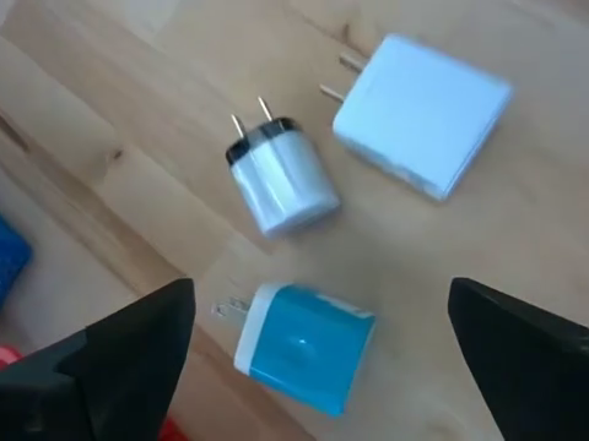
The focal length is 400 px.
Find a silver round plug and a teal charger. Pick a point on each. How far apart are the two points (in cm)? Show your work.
Silver round plug: pixel (282, 184), depth ≈ 13.1 cm
Teal charger: pixel (303, 359), depth ≈ 11.9 cm
Gap in the image plane ≈ 5.4 cm
Depth gap = 13.1 − 11.9 = 1.2 cm
Total distance = √(gap in the image plane² + depth gap²) = √(5.4² + 1.2²) = 5.5 cm
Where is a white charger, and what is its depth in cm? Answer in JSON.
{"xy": [422, 113], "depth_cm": 12.1}
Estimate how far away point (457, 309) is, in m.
0.102
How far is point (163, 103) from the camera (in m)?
0.185
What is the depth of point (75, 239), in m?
0.193
